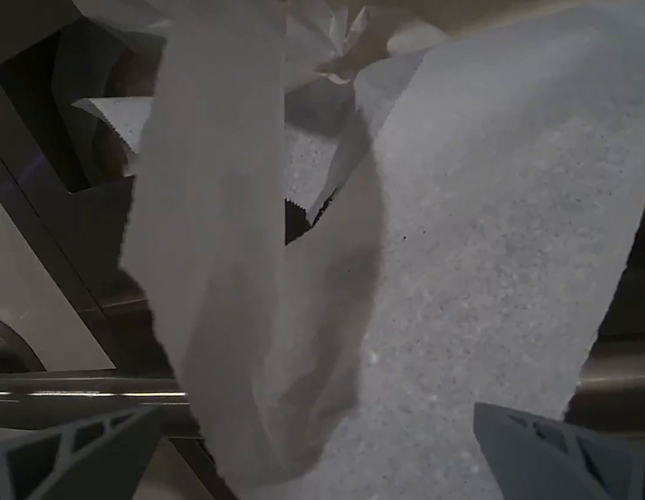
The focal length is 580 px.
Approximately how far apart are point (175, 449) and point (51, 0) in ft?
1.096

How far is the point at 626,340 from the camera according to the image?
7.81 inches

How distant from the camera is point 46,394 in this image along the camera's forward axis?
1.109 ft

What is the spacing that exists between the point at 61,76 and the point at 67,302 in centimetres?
16.3

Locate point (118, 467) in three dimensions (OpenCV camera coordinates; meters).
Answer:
(-0.036, 0.039, 0.100)

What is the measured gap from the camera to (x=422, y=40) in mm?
222

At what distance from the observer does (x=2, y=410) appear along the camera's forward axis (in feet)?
1.186

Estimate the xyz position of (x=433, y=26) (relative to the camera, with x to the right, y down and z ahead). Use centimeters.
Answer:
(4.4, -8.8, 22.4)

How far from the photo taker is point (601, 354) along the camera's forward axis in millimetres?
196

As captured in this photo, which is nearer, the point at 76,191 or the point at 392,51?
the point at 392,51

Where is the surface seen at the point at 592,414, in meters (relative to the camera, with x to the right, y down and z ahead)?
(0.094, 0.057, 0.194)

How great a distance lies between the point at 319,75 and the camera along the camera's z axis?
231mm

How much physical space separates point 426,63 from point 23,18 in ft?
0.617

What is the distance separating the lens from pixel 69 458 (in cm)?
8.8

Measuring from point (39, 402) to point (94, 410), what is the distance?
0.052m

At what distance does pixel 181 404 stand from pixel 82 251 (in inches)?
4.64

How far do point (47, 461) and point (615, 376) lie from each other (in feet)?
0.582

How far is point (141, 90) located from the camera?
0.925 feet

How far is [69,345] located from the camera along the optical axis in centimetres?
41.1
